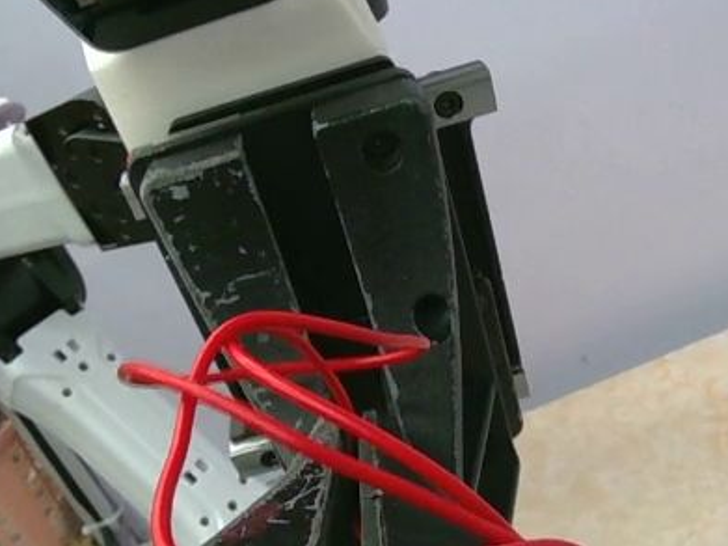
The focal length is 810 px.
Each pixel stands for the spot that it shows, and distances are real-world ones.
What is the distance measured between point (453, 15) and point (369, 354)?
56.7 centimetres

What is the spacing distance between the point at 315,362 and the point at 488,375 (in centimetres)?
4.5

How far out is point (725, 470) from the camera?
57.9 centimetres

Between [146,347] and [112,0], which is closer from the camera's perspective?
[112,0]

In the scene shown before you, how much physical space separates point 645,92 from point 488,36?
0.147 metres

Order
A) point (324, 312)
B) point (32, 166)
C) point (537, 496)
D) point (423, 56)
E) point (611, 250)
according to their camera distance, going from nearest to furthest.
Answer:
point (324, 312)
point (32, 166)
point (537, 496)
point (423, 56)
point (611, 250)

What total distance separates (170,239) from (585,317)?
2.185ft

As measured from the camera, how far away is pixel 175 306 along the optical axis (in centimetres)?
75.3

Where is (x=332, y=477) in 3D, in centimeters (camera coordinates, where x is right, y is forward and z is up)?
(-0.4, 10.5, -2.7)

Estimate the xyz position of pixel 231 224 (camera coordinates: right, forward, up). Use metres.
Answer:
(-0.025, 0.153, 0.009)

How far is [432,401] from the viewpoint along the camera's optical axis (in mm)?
150

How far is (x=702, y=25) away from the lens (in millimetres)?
681

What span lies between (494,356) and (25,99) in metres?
0.600

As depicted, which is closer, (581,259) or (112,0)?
(112,0)

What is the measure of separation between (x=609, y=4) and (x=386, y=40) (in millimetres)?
188

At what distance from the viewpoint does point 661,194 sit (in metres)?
0.730

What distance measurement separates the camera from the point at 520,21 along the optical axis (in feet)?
2.220

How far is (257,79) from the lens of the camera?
16.4cm

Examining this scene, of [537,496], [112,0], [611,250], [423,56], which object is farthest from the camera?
[611,250]

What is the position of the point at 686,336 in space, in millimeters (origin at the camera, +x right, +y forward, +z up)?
(317, 779, -62)

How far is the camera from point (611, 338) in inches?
30.65

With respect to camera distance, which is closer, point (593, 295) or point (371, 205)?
point (371, 205)

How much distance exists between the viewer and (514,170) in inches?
28.34
